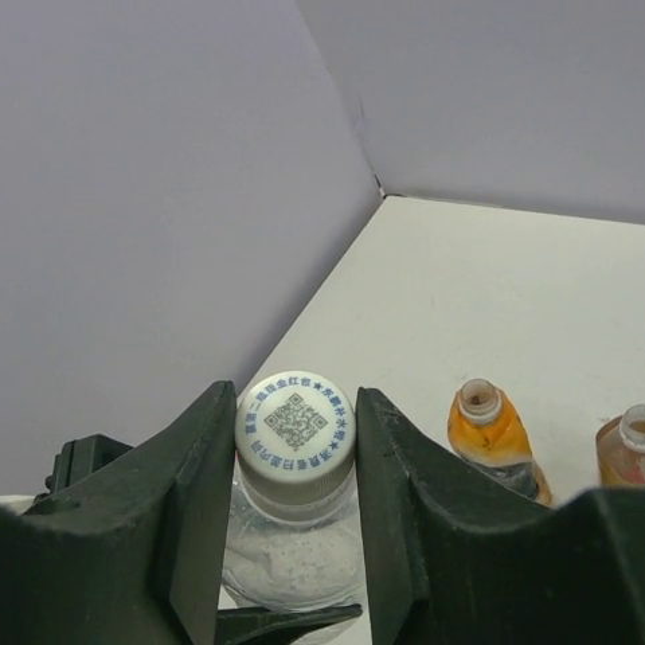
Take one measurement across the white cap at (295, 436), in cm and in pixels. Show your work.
Actual size: about 3.3 cm
Edge pixels: (295, 371), (295, 520)
Apparent size = 520 - 371 = 149 px
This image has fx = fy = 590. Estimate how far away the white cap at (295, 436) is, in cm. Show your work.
Depth = focal length * actual size / apparent size = 590 * 3.3 / 149 = 13.1 cm
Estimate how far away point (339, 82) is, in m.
0.85
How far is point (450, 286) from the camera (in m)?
0.80
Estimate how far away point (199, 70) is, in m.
0.68
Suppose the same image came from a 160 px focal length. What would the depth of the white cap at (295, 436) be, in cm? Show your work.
Depth = focal length * actual size / apparent size = 160 * 3.3 / 149 = 3.5 cm
